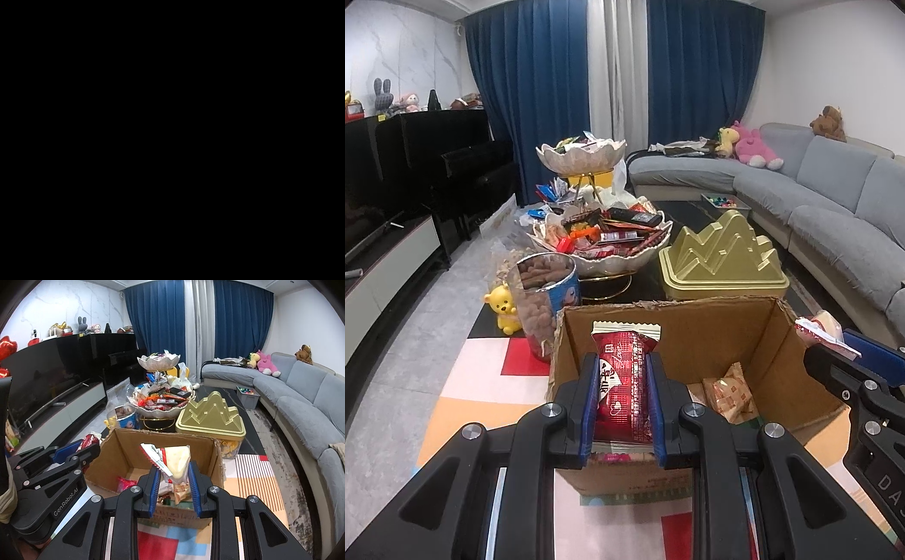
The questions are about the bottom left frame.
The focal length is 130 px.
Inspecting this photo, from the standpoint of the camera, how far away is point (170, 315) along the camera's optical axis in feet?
5.99

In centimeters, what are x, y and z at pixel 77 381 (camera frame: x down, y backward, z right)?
(-62.0, -132.6, -128.5)

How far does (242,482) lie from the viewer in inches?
12.64

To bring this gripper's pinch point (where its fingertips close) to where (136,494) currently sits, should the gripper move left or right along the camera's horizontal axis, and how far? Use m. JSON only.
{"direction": "left", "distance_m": 0.024}

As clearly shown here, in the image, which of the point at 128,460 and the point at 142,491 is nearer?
the point at 142,491

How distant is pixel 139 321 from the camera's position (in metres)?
1.95

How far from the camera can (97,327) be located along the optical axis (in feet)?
4.45

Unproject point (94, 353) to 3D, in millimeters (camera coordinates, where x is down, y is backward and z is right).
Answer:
(-1007, -1342, -1088)

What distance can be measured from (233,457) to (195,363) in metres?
2.35

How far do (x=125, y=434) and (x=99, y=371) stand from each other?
1666mm

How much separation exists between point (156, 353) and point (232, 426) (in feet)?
1.57

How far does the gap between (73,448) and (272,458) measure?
118.0 cm

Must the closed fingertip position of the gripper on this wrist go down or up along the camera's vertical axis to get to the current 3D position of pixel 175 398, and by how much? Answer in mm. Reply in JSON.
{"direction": "up", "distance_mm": 147}

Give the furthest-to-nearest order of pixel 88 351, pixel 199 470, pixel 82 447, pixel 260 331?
pixel 260 331
pixel 88 351
pixel 199 470
pixel 82 447

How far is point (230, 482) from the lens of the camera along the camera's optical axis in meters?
0.33

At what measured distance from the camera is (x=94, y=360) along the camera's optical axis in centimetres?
136.6

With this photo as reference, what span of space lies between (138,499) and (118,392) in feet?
1.90

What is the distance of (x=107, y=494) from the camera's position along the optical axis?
0.579 ft

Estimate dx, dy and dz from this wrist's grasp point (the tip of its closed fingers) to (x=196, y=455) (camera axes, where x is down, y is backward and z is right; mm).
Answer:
(22, -156, 47)

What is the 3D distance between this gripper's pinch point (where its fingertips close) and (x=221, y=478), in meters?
0.09

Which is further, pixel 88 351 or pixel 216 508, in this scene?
pixel 88 351

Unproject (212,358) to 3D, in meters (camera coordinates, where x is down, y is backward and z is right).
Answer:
(-1.349, -2.250, 0.743)

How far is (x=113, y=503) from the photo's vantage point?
6.3cm

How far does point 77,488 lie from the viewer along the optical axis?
0.08 meters

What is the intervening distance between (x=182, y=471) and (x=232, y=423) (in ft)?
0.93

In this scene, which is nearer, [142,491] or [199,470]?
[142,491]

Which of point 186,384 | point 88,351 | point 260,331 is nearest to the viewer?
point 186,384
